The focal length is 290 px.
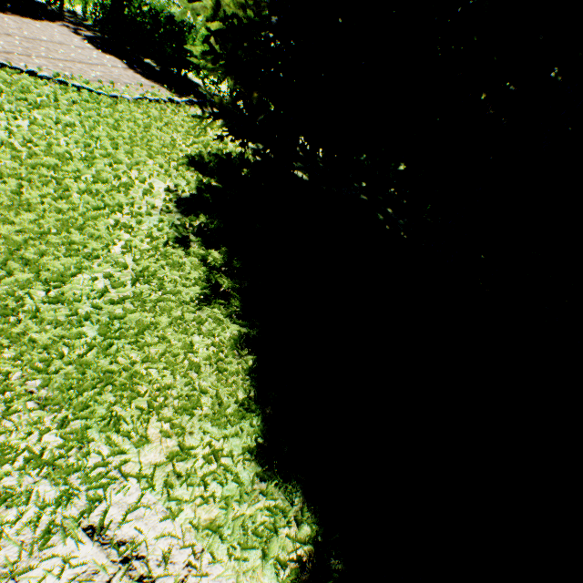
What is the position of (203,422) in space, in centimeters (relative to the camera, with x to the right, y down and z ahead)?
(-74, 111, 246)

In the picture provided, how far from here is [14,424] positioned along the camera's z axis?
6.64ft

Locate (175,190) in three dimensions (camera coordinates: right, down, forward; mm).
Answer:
(-1942, -1683, 4875)

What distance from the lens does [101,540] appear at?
1.81m

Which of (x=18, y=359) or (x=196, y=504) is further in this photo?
(x=18, y=359)

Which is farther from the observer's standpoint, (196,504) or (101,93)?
(101,93)

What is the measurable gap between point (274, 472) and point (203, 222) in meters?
3.53

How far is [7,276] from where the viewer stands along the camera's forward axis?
2812 mm

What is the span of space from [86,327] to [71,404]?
0.76m

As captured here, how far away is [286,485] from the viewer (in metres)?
2.32

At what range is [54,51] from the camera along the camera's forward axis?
7.74 meters

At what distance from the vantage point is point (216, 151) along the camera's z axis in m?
6.41

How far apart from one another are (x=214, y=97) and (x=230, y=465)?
19.0 ft

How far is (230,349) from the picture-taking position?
119 inches

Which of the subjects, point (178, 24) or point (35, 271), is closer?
point (35, 271)

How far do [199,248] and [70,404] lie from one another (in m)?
2.35

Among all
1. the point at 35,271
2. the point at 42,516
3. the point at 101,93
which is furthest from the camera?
the point at 101,93

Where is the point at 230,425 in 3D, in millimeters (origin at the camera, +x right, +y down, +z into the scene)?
(-526, 1167, 2531)

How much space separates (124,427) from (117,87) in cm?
871

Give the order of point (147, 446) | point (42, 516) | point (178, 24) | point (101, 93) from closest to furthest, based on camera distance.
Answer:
point (42, 516) < point (147, 446) < point (101, 93) < point (178, 24)

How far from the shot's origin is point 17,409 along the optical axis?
6.88ft

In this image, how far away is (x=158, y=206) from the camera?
14.6 ft

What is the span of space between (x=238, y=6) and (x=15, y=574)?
21.3ft
